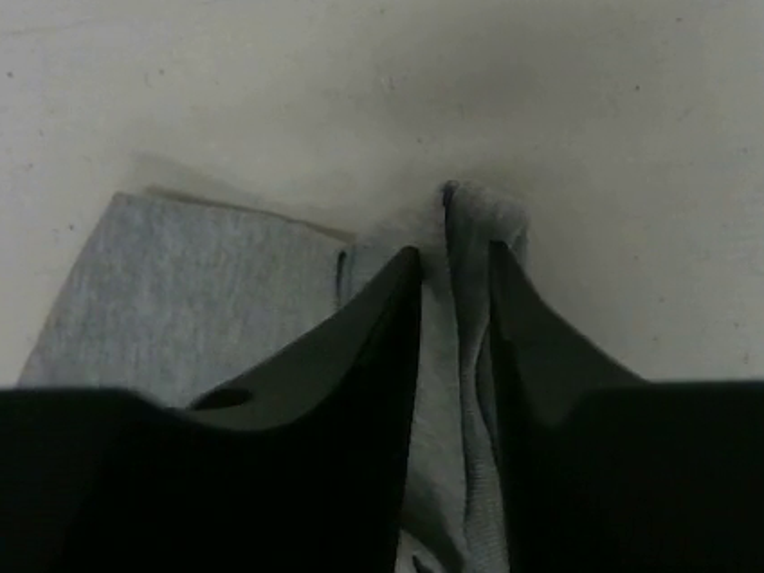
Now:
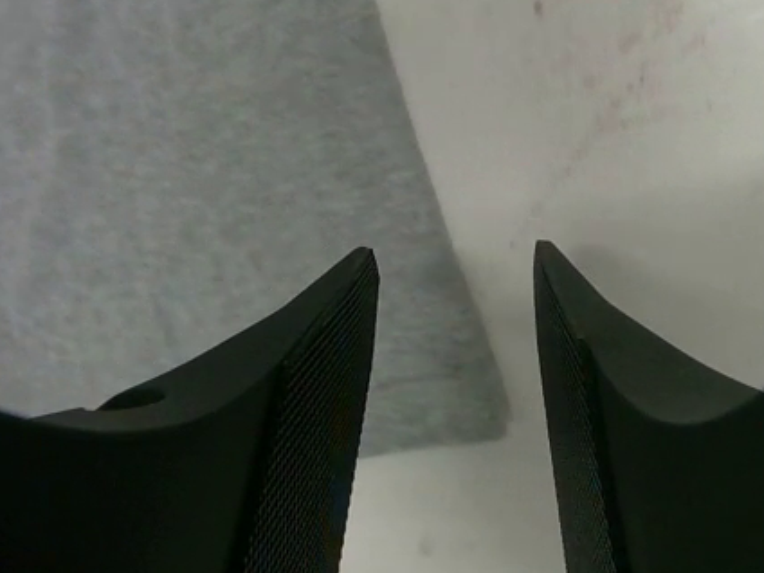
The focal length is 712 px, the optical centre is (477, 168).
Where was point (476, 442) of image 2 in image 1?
out of view
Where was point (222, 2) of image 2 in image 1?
out of view
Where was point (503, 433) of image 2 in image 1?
out of view
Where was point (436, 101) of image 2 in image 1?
out of view
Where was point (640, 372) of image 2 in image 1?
on the gripper
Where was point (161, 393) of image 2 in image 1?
on the gripper
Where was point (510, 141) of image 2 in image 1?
out of view
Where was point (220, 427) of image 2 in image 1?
on the gripper
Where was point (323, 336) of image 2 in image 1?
on the gripper
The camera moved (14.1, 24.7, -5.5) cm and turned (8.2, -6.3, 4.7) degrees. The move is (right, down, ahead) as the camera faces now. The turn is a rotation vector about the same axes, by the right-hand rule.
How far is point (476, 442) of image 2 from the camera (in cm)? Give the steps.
Same point in image 1: out of view, so can't triangulate
Depth: about 19.3 cm
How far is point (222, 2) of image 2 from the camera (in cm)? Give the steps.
Same point in image 1: out of view, so can't triangulate
Depth: about 21.1 cm
